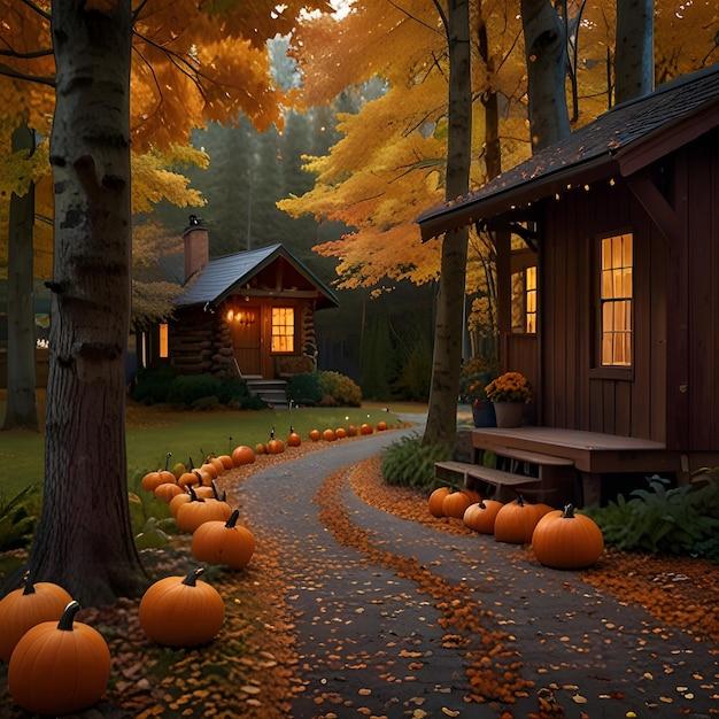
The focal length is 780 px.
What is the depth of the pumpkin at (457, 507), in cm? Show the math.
Edge pixels: (442, 503), (471, 503)
True span ≈ 31.0 cm
Apparent span = 471 - 442 = 29 px
Depth = focal length * true span / apparent span = 780 * 31.0 / 29 = 833.8 cm
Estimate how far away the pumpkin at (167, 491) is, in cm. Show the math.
Edge pixels: (154, 492), (185, 492)
True span ≈ 33.0 cm
Apparent span = 185 - 154 = 31 px
Depth = focal length * true span / apparent span = 780 * 33.0 / 31 = 830.3 cm
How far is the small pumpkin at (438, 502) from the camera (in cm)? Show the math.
Edge pixels: (445, 486), (436, 517)
True span ≈ 35.2 cm
Apparent span = sqrt((445 - 436)^2 + (517 - 486)^2) = 32 px
Depth = focal length * true span / apparent span = 780 * 35.2 / 32 = 858.0 cm
